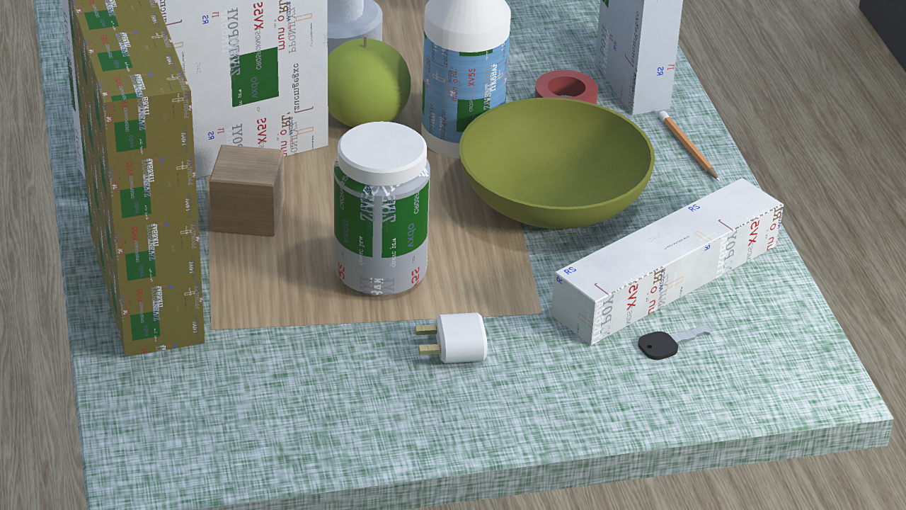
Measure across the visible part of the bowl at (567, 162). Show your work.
Real size ~ 15.1 cm
Edge pixels: (461, 162), (654, 162)
Size in pixels = 654 - 461 = 193 px
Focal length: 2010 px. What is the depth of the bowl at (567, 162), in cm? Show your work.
Distance from the camera = focal length * real size / size in pixels = 2010 * 15.1 / 193 = 157.3 cm
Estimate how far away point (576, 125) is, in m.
1.629
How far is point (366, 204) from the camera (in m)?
1.431
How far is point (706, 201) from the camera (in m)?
1.527
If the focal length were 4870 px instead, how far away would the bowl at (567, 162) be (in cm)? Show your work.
Distance from the camera = focal length * real size / size in pixels = 4870 * 15.1 / 193 = 381.0 cm
